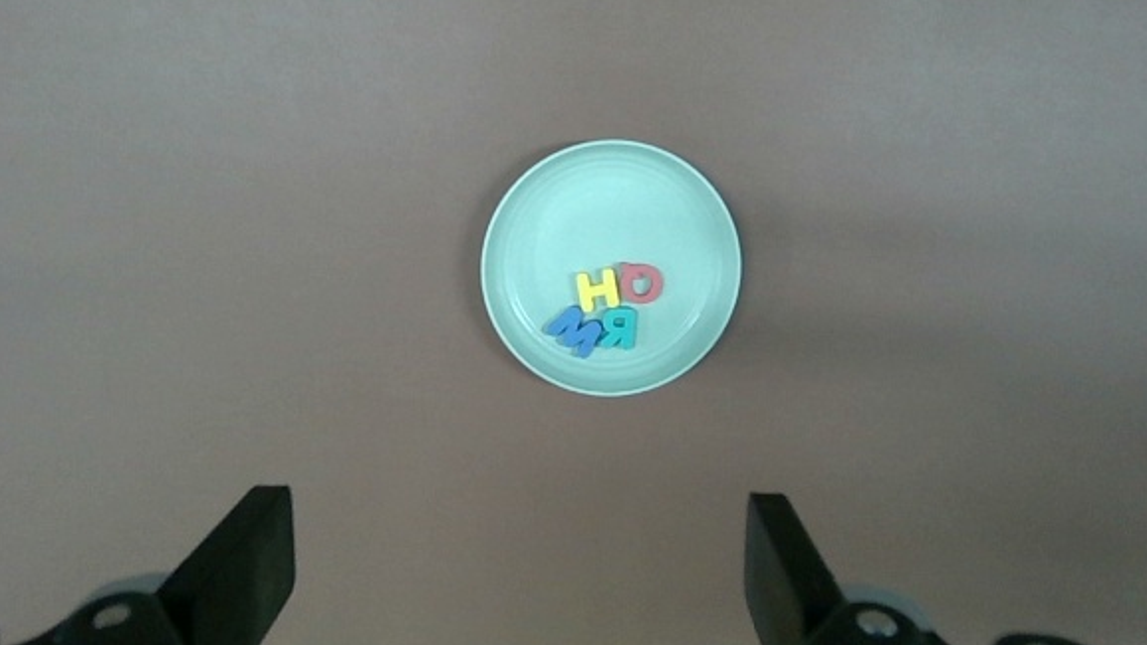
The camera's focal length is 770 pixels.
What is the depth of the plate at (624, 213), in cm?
59.2
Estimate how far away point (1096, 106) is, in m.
0.618
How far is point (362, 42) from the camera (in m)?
0.579
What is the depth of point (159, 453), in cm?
62.0
